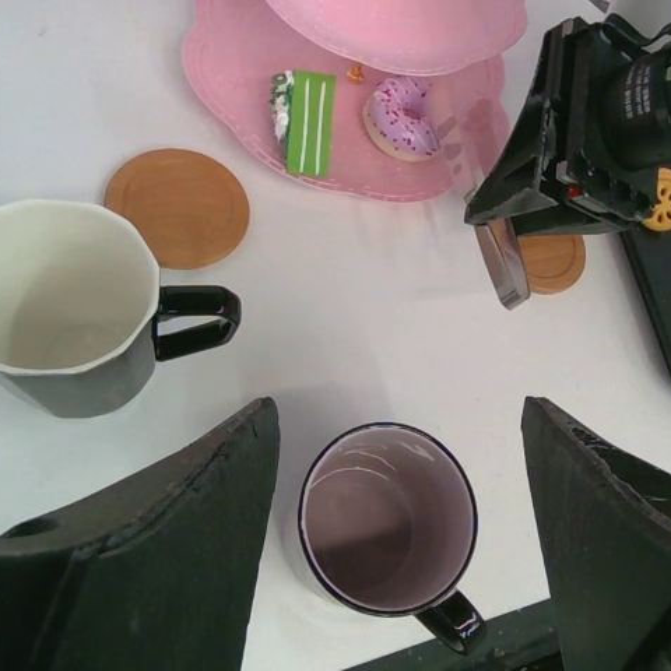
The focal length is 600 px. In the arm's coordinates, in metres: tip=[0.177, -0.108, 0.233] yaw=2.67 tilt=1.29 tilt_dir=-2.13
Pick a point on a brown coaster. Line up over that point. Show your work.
Brown coaster: pixel (175, 192)
Where the gripper would land: (307, 492)
Error right in the picture ≈ -0.087 m
Error up in the picture ≈ 0.202 m
Picture right, in the arm's axes = (cos(yaw), sin(yaw)) = (cos(2.67), sin(2.67)) = (-0.891, 0.454)
Picture up, in the arm's axes = (-sin(yaw), cos(yaw)) = (-0.454, -0.891)
Move = error right × picture right + error up × picture up = -0.087 × (-0.891, 0.454) + 0.202 × (-0.454, -0.891) = (-0.014, -0.219) m
Goal = tip + move = (0.177, -0.108) + (-0.014, -0.219) = (0.163, -0.327) m
Length of the move = √((-0.014)² + (-0.219)²) = 0.219 m
Lined up already (within 0.02 m)? 0.219 ≥ 0.02, so no
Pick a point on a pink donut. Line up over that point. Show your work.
Pink donut: pixel (401, 133)
Where the gripper would land: (307, 492)
Error right in the picture ≈ 0.062 m
Error up in the picture ≈ 0.268 m
Picture right, in the arm's axes = (cos(yaw), sin(yaw)) = (cos(2.67), sin(2.67)) = (-0.891, 0.454)
Picture up, in the arm's axes = (-sin(yaw), cos(yaw)) = (-0.454, -0.891)
Move = error right × picture right + error up × picture up = 0.062 × (-0.891, 0.454) + 0.268 × (-0.454, -0.891) = (-0.177, -0.211) m
Goal = tip + move = (0.177, -0.108) + (-0.177, -0.211) = (0.000, -0.319) m
Length of the move = √((-0.177)² + (-0.211)²) = 0.275 m
Lined up already (within 0.02 m)? 0.275 ≥ 0.02, so no
